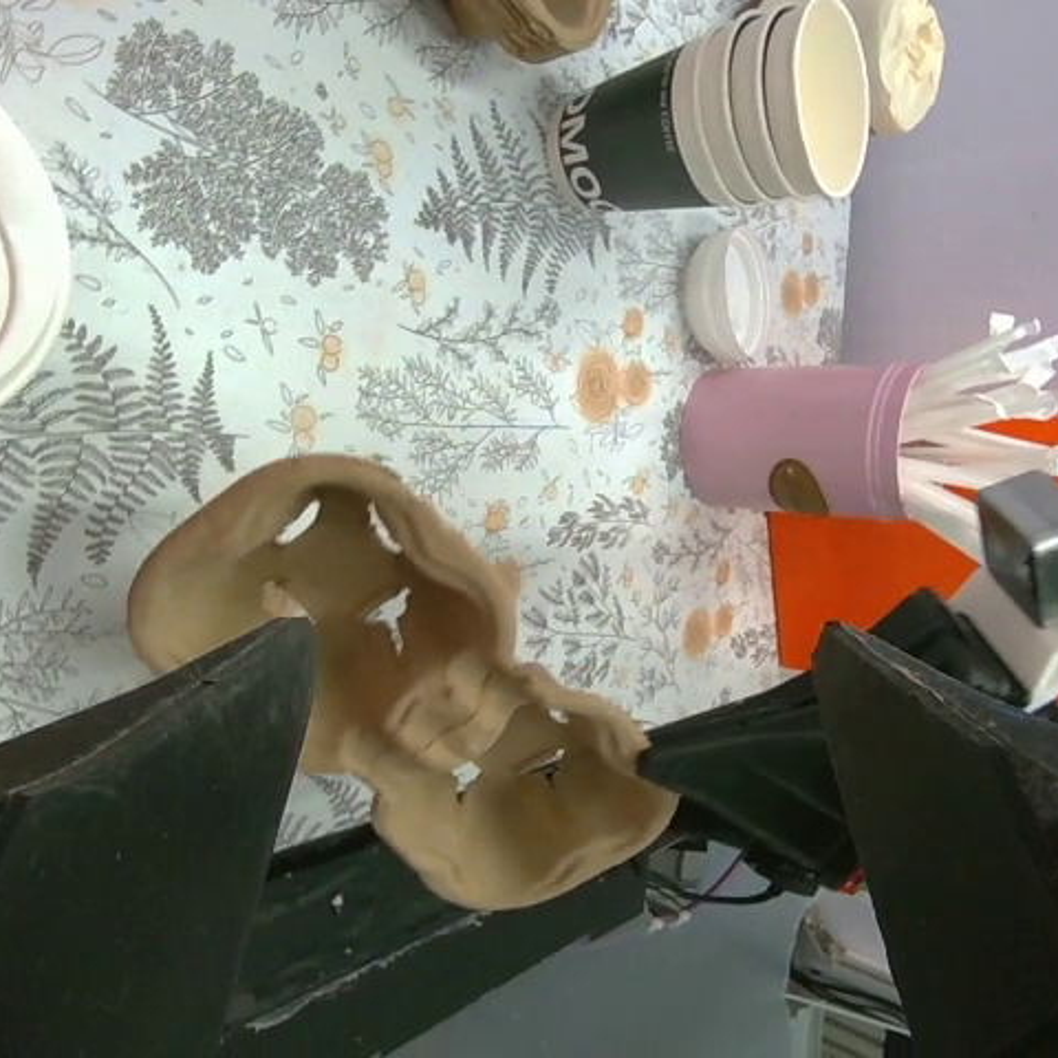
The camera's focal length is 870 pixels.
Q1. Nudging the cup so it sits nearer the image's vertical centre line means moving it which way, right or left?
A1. left

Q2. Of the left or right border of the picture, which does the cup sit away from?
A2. left

